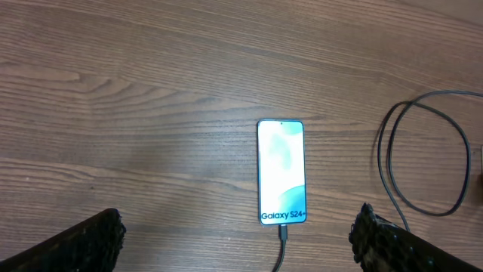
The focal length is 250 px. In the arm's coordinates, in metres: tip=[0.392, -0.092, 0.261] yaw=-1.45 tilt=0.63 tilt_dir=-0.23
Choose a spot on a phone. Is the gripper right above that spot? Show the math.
Phone: pixel (282, 195)
Going straight down, the gripper lands at: (195, 183)
Error right in the picture ≈ 0.130 m
Error up in the picture ≈ -0.019 m
Picture right, in the arm's axes = (cos(yaw), sin(yaw)) = (cos(-1.45), sin(-1.45)) = (0.121, -0.993)
Picture up, in the arm's axes = (-sin(yaw), cos(yaw)) = (0.993, 0.121)
Move = error right × picture right + error up × picture up = 0.130 × (0.121, -0.993) + (-0.019) × (0.993, 0.121) = (-0.003, -0.131) m
Target = tip + move = (0.392, -0.092) + (-0.003, -0.131) = (0.389, -0.223) m
Distance to move = √((-0.003)² + (-0.131)²) = 0.131 m
Lined up (within 0.02 m)? 0.131 ≥ 0.02, so no
